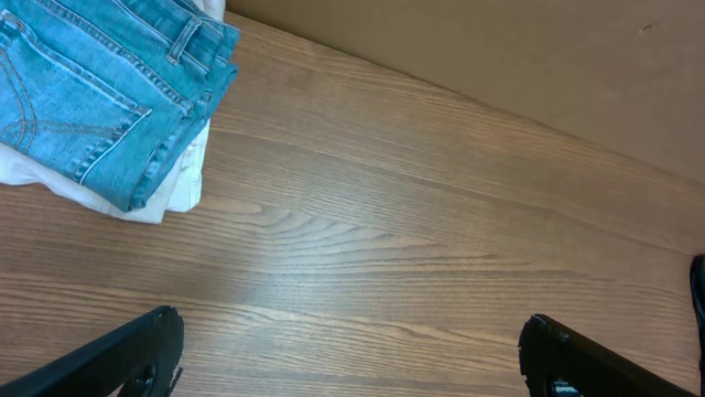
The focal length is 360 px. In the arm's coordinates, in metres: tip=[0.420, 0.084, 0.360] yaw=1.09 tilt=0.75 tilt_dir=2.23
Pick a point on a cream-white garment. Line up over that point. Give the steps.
Cream-white garment: pixel (182, 188)
Where the gripper would land: (242, 286)
Offset right in the image ~ -0.076 m
Offset up in the image ~ 0.109 m
Image right, in the arm's axes = (cos(yaw), sin(yaw)) = (cos(1.09), sin(1.09)) = (0.462, 0.887)
Image up, in the arm's axes = (-sin(yaw), cos(yaw)) = (-0.887, 0.462)
Move = offset right * image right + offset up * image up = -0.076 * (0.462, 0.887) + 0.109 * (-0.887, 0.462) = (-0.132, -0.017) m
New position = tip + move = (0.420, 0.084) + (-0.132, -0.017) = (0.288, 0.067) m
Length of the move = sqrt((-0.132)**2 + (-0.017)**2) = 0.133 m
Already lined up (within 0.02 m)? 0.133 >= 0.02, so no
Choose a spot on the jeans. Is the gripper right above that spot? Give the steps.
Jeans: pixel (99, 88)
Where the gripper would land: (242, 286)
Offset right in the image ~ -0.153 m
Offset up in the image ~ 0.185 m
Image right, in the arm's axes = (cos(yaw), sin(yaw)) = (cos(1.09), sin(1.09)) = (0.462, 0.887)
Image up, in the arm's axes = (-sin(yaw), cos(yaw)) = (-0.887, 0.462)
Move = offset right * image right + offset up * image up = -0.153 * (0.462, 0.887) + 0.185 * (-0.887, 0.462) = (-0.235, -0.050) m
New position = tip + move = (0.420, 0.084) + (-0.235, -0.050) = (0.185, 0.034) m
Length of the move = sqrt((-0.235)**2 + (-0.050)**2) = 0.240 m
Lined up (within 0.02 m)? 0.240 >= 0.02, so no
